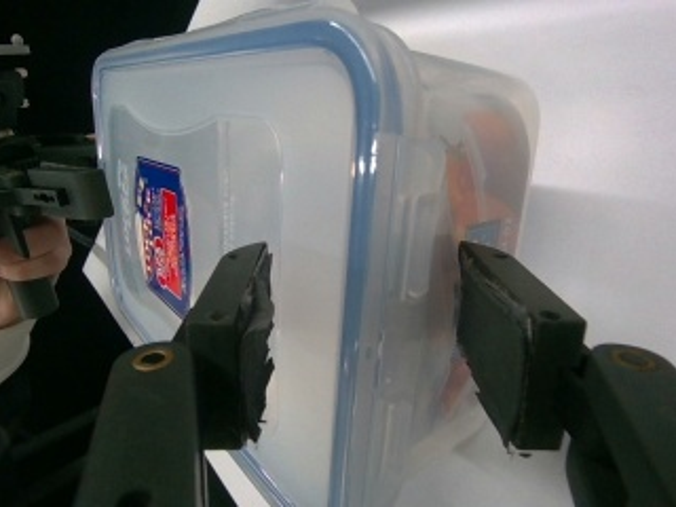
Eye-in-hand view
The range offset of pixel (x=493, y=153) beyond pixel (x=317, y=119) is 3.1 centimetres.
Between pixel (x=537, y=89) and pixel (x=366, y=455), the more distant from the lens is pixel (x=537, y=89).
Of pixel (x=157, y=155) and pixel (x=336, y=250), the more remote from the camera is pixel (x=157, y=155).
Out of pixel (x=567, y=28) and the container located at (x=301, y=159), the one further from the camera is pixel (x=567, y=28).
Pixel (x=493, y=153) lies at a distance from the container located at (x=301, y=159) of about 5.5 centimetres.
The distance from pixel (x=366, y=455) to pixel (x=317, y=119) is 7.0 centimetres.
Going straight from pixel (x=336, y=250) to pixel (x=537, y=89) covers 12.6 centimetres.
